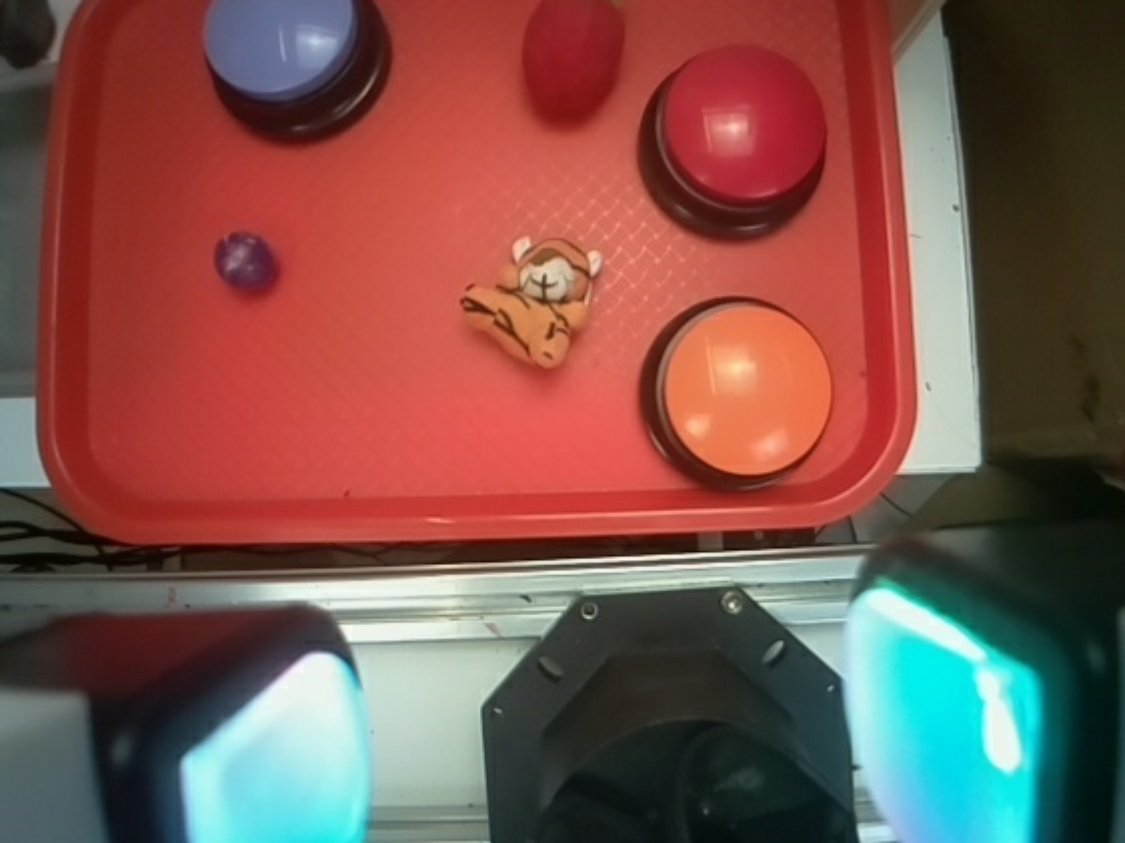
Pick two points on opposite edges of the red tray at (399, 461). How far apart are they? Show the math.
Actual size ≈ 40.4 cm
Opposite edges: (45, 232), (905, 232)
Size in the image = 905 - 45 = 860 px
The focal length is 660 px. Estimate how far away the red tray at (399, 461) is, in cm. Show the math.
Distance = focal length × actual size / size in the image = 660 × 40.4 / 860 = 31.0 cm
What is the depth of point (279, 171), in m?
0.305
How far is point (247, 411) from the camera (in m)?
0.298
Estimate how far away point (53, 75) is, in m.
0.310
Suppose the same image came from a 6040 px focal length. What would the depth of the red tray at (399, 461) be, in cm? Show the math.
Distance = focal length × actual size / size in the image = 6040 × 40.4 / 860 = 283.7 cm
